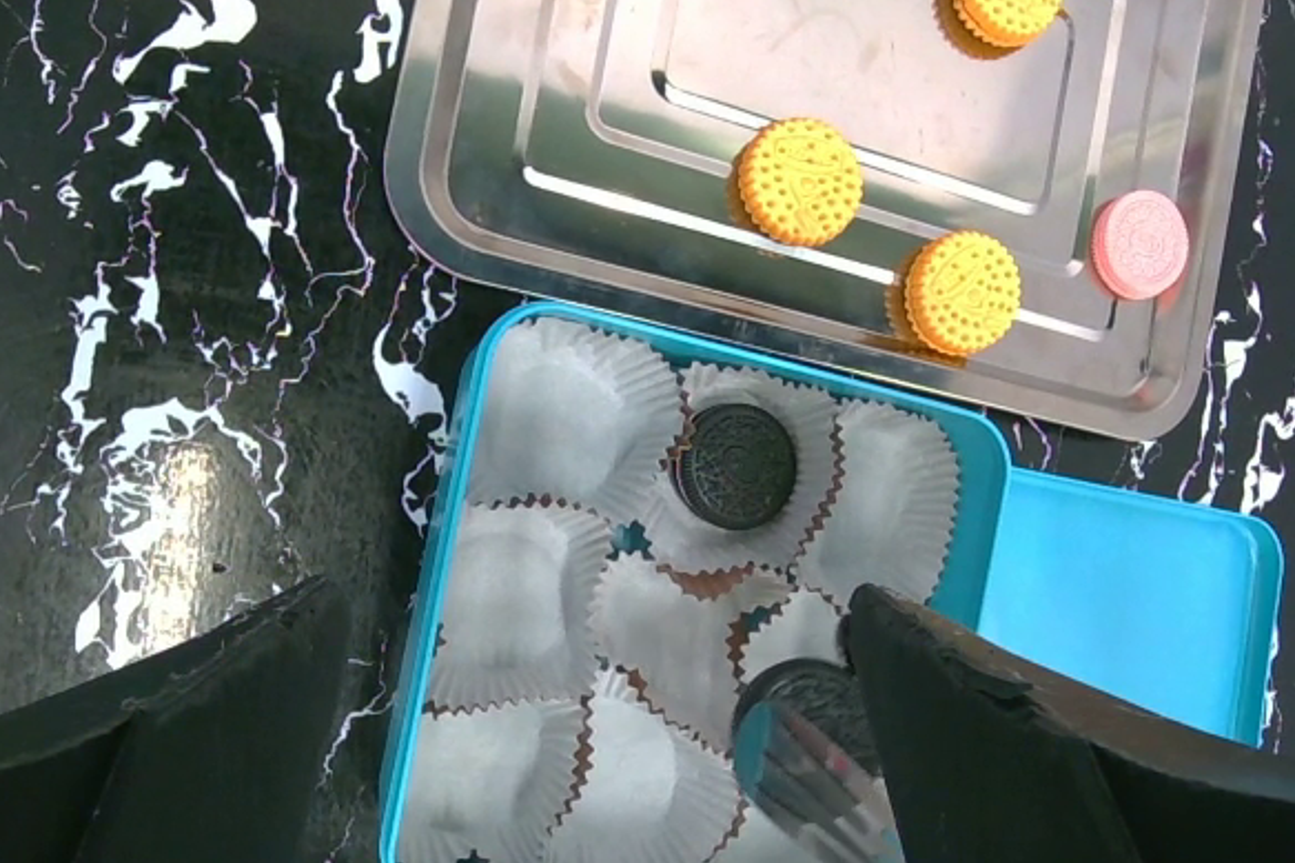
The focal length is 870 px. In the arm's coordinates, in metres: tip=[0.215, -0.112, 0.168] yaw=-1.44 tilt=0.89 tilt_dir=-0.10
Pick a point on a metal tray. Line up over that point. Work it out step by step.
Metal tray: pixel (584, 92)
Going straight down, the gripper lands at: (496, 549)
Gap right in the image ≈ 0.032 m
Gap up in the image ≈ 0.162 m
Image right, in the arm's axes = (cos(yaw), sin(yaw)) = (cos(-1.44), sin(-1.44)) = (0.130, -0.991)
Image up, in the arm's axes = (-sin(yaw), cos(yaw)) = (0.991, 0.130)
Move = gap right × image right + gap up × image up = 0.032 × (0.130, -0.991) + 0.162 × (0.991, 0.130) = (0.165, -0.011) m
New position = tip + move = (0.215, -0.112) + (0.165, -0.011) = (0.380, -0.123) m
Distance to move = √(0.165² + (-0.011)²) = 0.165 m
Lined up already (within 0.02 m)? 0.165 ≥ 0.02, so no
